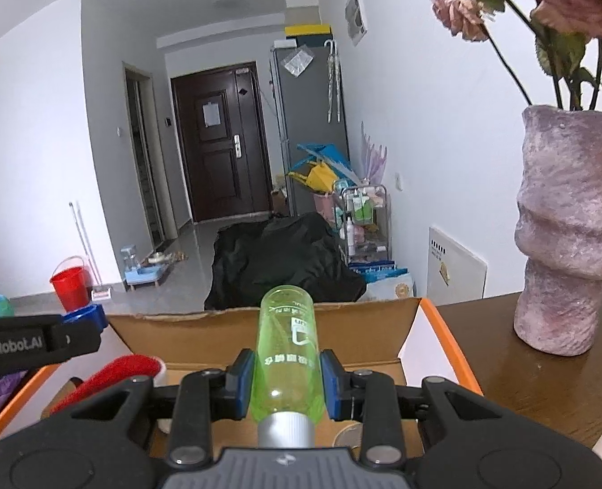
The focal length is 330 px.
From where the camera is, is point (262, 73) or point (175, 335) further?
point (262, 73)

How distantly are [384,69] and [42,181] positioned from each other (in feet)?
8.782

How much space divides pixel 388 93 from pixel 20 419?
1798 mm

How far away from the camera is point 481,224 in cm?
90.5

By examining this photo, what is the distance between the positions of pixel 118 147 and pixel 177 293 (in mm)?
1497

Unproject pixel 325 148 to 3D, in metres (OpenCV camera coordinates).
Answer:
(0.183, -0.702, 2.366)

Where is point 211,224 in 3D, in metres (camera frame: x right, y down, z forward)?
(-1.211, -0.282, 4.418)

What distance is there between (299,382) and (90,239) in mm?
2839

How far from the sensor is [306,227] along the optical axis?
1.394 meters

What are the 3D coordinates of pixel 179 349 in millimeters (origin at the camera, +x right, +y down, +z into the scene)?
(-126, 108, 319)

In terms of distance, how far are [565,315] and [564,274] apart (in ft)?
0.157

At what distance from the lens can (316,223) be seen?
1.393m

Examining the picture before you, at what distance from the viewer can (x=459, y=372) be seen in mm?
186

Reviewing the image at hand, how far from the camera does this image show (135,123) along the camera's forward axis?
10.466 feet

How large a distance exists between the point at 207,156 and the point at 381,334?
4.531 meters

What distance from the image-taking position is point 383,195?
178.9cm

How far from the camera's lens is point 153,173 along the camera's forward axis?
362.8cm

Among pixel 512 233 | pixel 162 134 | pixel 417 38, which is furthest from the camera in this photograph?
pixel 162 134

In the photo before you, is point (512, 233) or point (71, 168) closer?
point (512, 233)

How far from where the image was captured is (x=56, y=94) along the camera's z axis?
1.966 m

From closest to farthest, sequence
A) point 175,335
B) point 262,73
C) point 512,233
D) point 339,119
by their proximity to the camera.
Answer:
point 175,335, point 512,233, point 339,119, point 262,73

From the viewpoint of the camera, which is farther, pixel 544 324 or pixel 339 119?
pixel 339 119

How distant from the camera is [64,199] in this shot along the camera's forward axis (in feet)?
7.320
